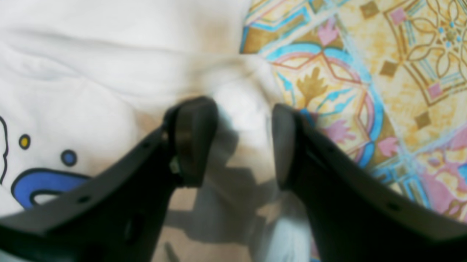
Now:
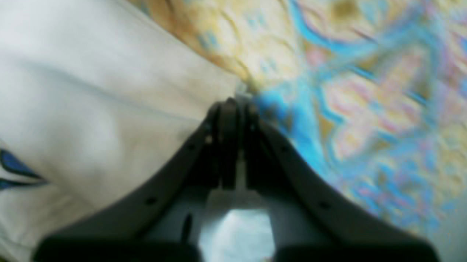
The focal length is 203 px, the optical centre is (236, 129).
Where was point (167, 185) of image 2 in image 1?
on the gripper
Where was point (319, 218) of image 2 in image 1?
on the gripper
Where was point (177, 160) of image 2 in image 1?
on the gripper
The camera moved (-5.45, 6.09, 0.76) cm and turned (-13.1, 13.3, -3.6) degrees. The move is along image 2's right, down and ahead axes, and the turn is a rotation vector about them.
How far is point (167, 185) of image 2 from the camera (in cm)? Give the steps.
In image 1: it moves with the camera, so can't triangulate
Depth by eye ≈ 6.4 cm
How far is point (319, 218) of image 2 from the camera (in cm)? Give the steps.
In image 1: it moves with the camera, so can't triangulate
Depth by eye ≈ 5.1 cm
